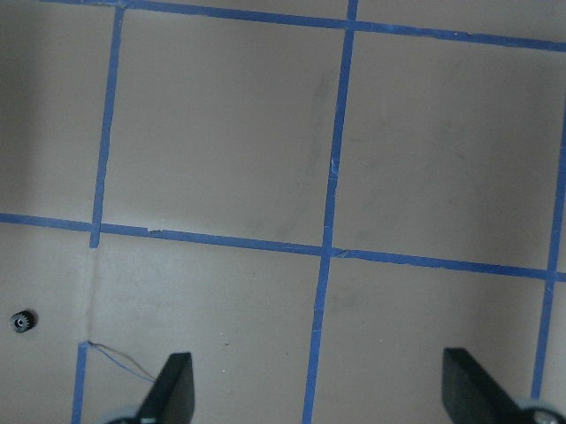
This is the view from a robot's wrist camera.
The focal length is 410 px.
How much reach is still needed along the approach axis to get level with the small black bearing gear? Spell it out.
Twenty-seven centimetres
Is it a move to the right to line the TCP up with the small black bearing gear?
No
